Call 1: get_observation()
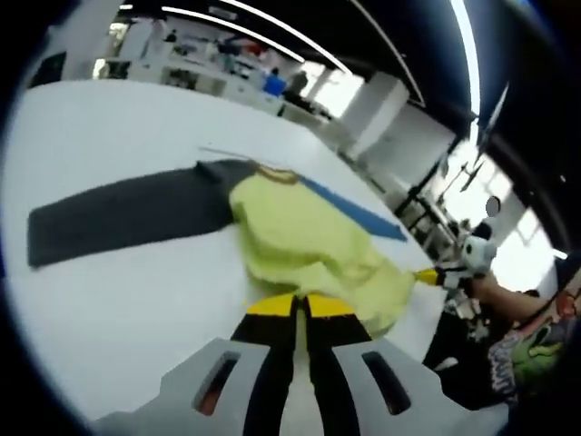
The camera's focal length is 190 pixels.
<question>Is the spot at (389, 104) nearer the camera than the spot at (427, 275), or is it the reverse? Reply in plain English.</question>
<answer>The spot at (427, 275) is closest.</answer>
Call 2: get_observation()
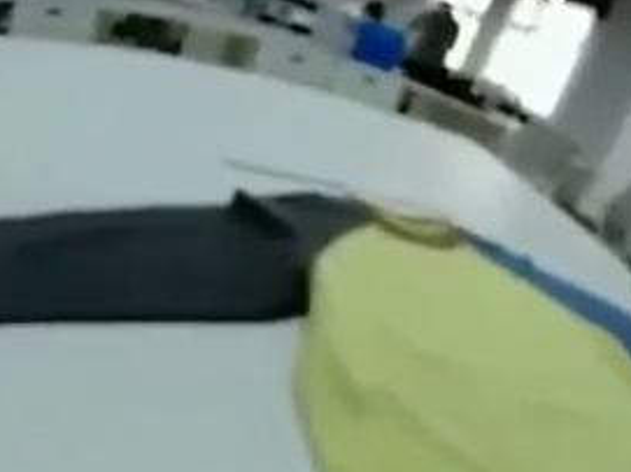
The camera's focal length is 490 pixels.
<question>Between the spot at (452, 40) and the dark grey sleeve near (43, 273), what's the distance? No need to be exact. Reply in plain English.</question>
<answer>~209 inches</answer>
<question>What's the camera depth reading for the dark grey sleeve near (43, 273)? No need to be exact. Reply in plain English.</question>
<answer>The camera is 10 inches from the dark grey sleeve near (43, 273).</answer>
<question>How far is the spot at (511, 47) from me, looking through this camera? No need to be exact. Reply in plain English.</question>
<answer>Maybe 218 inches.</answer>
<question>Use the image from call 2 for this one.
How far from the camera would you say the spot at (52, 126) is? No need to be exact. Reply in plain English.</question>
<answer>17 inches, roughly.</answer>
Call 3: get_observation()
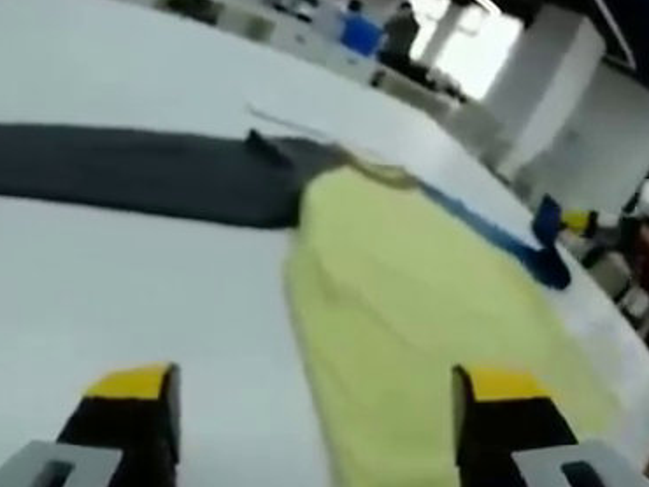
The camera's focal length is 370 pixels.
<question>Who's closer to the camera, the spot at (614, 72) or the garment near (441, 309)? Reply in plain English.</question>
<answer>The garment near (441, 309) sits closer.</answer>
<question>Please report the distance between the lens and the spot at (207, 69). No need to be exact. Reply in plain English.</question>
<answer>Around 21 inches.</answer>
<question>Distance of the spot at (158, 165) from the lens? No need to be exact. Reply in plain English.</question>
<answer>Looks like 11 inches.</answer>
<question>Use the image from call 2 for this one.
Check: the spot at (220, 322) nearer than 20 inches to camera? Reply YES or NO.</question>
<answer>YES</answer>
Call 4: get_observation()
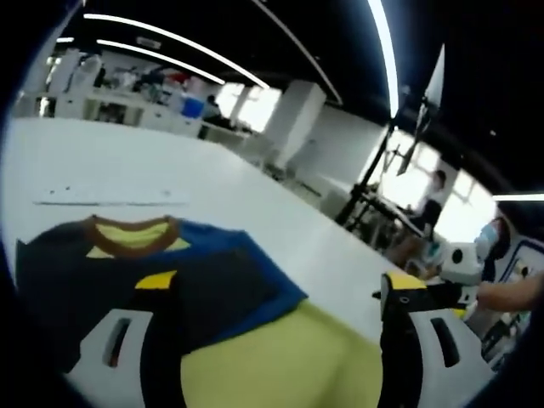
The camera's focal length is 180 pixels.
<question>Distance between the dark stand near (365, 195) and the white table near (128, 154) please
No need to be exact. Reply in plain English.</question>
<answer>Estimated: 32 inches.</answer>
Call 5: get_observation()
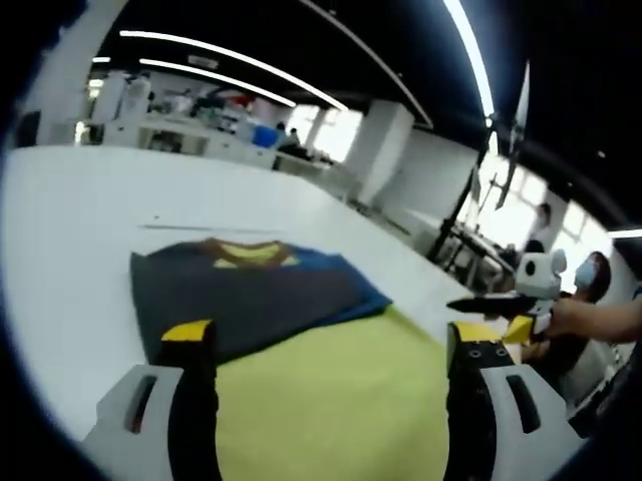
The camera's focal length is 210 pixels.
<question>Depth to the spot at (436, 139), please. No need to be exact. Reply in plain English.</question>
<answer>It's roughly 161 inches from the lens.</answer>
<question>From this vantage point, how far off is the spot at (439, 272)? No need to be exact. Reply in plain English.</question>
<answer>Around 24 inches.</answer>
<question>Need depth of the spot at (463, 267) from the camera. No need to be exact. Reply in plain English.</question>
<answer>The camera is 77 inches from the spot at (463, 267).</answer>
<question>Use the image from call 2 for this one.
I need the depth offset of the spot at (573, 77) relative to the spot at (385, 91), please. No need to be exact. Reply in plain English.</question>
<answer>The gap is 65 inches.</answer>
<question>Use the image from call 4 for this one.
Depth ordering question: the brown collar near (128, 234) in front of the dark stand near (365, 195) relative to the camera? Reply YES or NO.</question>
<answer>YES</answer>
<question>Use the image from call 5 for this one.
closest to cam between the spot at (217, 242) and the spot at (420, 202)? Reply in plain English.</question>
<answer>It's the spot at (217, 242).</answer>
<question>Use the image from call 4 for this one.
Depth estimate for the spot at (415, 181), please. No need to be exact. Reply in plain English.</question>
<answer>About 131 inches.</answer>
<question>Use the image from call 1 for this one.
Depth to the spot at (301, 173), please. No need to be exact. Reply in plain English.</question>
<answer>Around 21 inches.</answer>
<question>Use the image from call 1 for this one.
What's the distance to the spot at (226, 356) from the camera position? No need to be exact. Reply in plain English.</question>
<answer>Maybe 2 inches.</answer>
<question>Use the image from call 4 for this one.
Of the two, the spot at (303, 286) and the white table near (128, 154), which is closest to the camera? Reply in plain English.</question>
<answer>The spot at (303, 286) is closer.</answer>
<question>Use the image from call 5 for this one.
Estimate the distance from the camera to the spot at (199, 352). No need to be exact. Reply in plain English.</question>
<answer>That's 3 inches.</answer>
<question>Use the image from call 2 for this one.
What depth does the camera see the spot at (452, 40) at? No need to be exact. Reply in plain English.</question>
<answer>I'd estimate 191 inches.</answer>
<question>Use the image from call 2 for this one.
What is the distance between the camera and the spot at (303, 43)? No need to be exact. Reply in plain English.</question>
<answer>That's 92 inches.</answer>
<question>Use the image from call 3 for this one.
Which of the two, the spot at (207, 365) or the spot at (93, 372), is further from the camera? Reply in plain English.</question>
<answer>Probably the spot at (207, 365).</answer>
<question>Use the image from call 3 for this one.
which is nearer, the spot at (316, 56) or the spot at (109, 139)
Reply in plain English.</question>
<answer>The spot at (109, 139), it seems.</answer>
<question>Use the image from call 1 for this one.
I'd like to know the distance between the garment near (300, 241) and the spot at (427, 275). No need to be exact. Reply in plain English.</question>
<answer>approx 11 inches</answer>
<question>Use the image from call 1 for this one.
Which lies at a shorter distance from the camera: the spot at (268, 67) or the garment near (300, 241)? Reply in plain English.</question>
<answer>The closer one is the garment near (300, 241).</answer>
